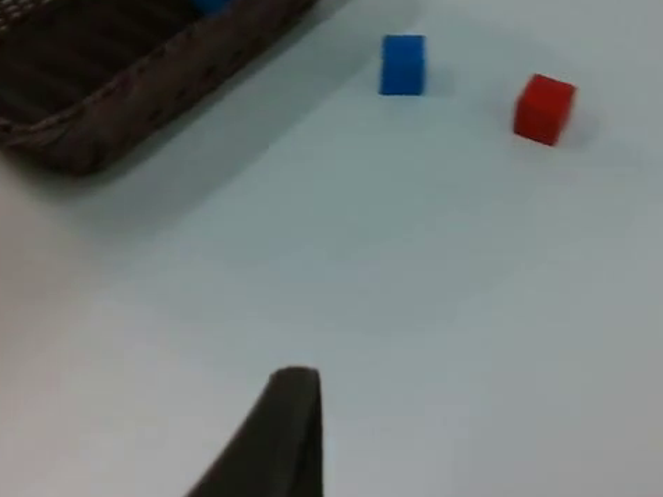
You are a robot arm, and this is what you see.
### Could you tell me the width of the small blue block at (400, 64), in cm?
2.8

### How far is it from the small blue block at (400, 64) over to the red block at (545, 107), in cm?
9.7

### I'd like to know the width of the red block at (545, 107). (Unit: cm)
3.3

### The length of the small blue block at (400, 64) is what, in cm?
3.9

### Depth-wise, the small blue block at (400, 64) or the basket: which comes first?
basket

